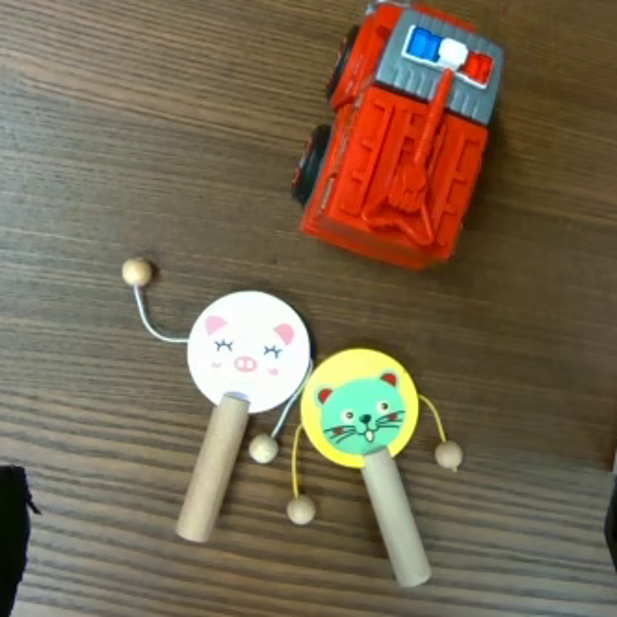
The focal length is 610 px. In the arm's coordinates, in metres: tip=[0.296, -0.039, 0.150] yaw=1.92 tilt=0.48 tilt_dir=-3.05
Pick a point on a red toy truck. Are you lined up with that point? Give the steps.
Red toy truck: pixel (385, 177)
Where the gripper would land: (269, 369)
Offset right in the picture ≈ 0.034 m
Offset up in the picture ≈ 0.070 m
Picture right, in the arm's axes = (cos(yaw), sin(yaw)) = (cos(1.92), sin(1.92)) = (-0.342, 0.940)
Picture up, in the arm's axes = (-sin(yaw), cos(yaw)) = (-0.940, -0.342)
Move = offset right × picture right + offset up × picture up = 0.034 × (-0.342, 0.940) + 0.070 × (-0.940, -0.342) = (-0.077, 0.008) m
New position = tip + move = (0.296, -0.039) + (-0.077, 0.008) = (0.219, -0.031) m
Distance to move = √((-0.077)² + 0.008²) = 0.077 m
Lined up (within 0.02 m)? 0.077 ≥ 0.02, so no
